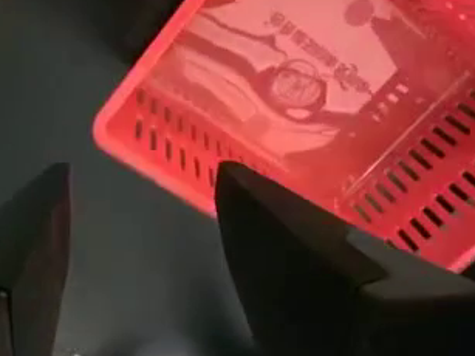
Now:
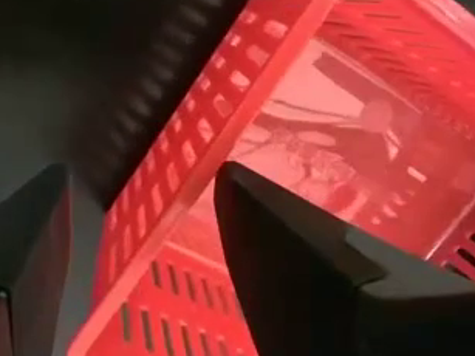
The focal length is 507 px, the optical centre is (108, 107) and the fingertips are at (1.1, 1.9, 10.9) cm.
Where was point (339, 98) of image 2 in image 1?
out of view
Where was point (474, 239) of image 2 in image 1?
[435, 130]
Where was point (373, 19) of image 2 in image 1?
out of view
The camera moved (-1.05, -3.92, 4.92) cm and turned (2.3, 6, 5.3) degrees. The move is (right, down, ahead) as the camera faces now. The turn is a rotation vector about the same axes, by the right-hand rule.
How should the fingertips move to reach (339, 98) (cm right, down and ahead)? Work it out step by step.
Match in image 1: out of view, so can't triangulate
Depth: about 15.8 cm
Right of the camera = (x - centre x) * depth / focal length = (339 - 108) * 15.8 / 507 = 7.2 cm
Down from the camera = (y - centre y) * depth / focal length = (98 - 107) * 15.8 / 507 = -0.3 cm
From the fingertips = (right, down, depth) - fingertips = (7.2, -0.3, 15.8) - (1.1, 1.9, 10.9) = (6.1, -2.2, 4.9) cm
Would the fingertips close on that exact spot? no
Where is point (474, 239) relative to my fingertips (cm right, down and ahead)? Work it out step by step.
Match in image 1: (435, 130)
Lens distortion: small
With the camera's turn undone = (435, 130) rotated by (-2.3, -6, -5.3) degrees = (366, 122)
Shift in y = 122 - 239 = -117 px
Pixels from centre = 122 - 107 = 15 px
Depth = (focal length * move down - pixels from centre * move ahead) / shift = (507 * (-3.92) - 15 * 4.92) / (-117) = (-1987.44 - 73.8) / (-117) = -2061.24 / (-117) = 17.6 cm
Right of the camera: about 12.9 cm
Down from the camera: about 4.6 cm
From the fingertips = (right, down, depth) - fingertips = (12.9, 4.6, 17.6) - (1.1, 1.9, 10.9) = (11.8, 2.7, 6.7) cm
Would the fingertips close on that exact spot? no
